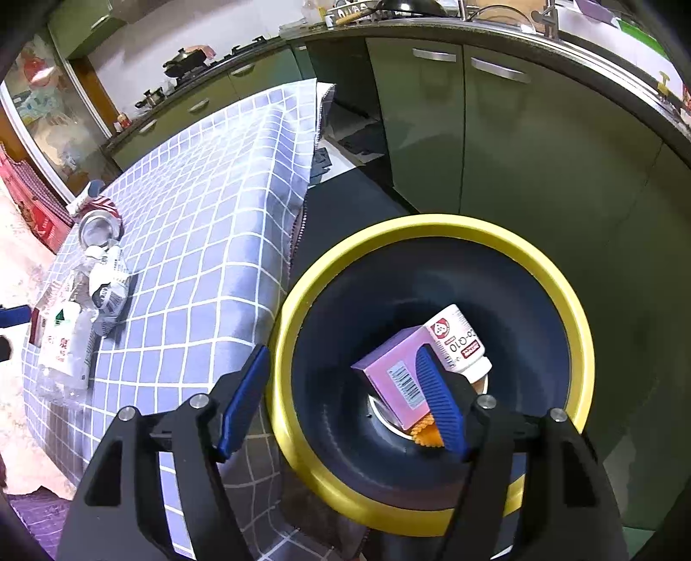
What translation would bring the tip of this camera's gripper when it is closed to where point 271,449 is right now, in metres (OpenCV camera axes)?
(-0.044, 0.066, 0.009)

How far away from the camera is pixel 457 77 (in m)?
0.389

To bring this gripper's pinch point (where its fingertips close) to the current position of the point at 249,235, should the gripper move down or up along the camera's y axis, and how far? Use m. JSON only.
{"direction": "up", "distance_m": 0.072}

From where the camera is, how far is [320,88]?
0.334m

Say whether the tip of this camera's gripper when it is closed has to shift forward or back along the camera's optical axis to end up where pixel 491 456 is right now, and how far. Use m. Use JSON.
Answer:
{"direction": "back", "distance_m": 0.079}

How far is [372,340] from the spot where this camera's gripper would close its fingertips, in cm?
12.0

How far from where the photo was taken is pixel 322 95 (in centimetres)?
33.0

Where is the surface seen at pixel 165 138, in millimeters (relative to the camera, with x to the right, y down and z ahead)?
(-1035, -862, 1142)

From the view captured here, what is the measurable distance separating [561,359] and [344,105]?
1238 mm

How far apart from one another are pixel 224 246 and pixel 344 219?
1.002 m

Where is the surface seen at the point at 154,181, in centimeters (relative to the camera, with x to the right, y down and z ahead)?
(-30.5, -17.0, 33.3)

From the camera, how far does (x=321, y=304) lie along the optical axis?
0.694 feet

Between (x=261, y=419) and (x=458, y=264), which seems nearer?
(x=261, y=419)

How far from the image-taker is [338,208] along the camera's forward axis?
3.912ft

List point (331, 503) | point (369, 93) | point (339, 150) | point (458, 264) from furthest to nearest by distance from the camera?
1. point (339, 150)
2. point (369, 93)
3. point (458, 264)
4. point (331, 503)

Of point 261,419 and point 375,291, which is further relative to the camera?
point 375,291

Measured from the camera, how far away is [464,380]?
8.6cm

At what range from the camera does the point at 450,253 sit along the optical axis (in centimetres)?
21.2

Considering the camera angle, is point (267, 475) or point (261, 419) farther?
point (261, 419)

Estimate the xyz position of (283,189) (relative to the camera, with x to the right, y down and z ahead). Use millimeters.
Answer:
(-53, -89, 235)

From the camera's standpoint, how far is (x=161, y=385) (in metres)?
0.133

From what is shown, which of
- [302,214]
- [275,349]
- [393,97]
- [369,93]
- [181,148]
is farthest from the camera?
[369,93]

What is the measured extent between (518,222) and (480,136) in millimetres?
209

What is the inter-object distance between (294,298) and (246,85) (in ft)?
5.134

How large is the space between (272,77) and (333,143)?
1.916 feet

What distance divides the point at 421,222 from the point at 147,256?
26.0cm

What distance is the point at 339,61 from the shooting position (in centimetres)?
76.9
